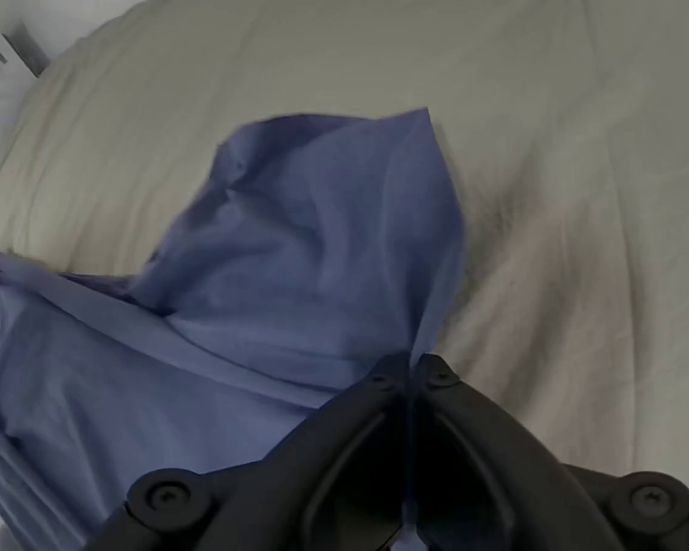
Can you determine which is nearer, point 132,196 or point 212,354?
point 212,354

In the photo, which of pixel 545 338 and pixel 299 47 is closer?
pixel 545 338

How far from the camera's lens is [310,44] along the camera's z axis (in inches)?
10.06

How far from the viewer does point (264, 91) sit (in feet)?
0.810

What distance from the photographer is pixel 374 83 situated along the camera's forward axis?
0.212m

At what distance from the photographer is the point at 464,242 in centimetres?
15.7

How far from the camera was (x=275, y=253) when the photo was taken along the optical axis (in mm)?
186

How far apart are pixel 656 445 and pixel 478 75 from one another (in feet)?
0.774

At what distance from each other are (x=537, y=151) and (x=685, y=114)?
0.384 ft

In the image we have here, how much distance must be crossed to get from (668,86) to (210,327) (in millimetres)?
331

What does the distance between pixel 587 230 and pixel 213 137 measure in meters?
0.261

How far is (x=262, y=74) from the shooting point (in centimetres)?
25.8

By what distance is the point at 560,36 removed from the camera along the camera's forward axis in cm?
17.3

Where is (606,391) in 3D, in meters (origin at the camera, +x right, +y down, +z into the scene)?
(0.109, 0.057, 0.116)

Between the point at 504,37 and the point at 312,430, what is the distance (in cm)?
26.6

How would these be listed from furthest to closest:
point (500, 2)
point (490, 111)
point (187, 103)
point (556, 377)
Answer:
point (187, 103) → point (500, 2) → point (490, 111) → point (556, 377)

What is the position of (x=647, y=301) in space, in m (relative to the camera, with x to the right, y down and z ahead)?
(0.137, 0.019, 0.117)

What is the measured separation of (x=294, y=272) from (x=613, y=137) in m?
0.195

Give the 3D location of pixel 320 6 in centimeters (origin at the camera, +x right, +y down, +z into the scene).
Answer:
(-3.8, -27.0, 28.2)

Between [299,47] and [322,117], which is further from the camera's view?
[299,47]

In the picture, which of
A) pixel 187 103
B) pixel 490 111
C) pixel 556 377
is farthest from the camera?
pixel 187 103

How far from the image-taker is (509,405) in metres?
0.130

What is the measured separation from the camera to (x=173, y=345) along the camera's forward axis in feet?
0.653
